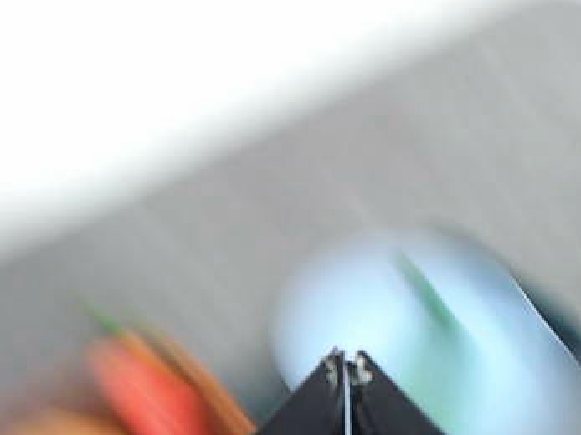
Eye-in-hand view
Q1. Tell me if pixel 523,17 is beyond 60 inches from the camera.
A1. nope

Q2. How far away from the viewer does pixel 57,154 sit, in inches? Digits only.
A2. 31.5

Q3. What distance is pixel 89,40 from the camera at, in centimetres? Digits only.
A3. 76.3

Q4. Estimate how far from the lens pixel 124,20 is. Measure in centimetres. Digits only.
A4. 77.5

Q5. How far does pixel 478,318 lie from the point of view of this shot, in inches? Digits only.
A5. 25.3

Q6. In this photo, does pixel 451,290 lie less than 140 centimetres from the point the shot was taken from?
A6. yep

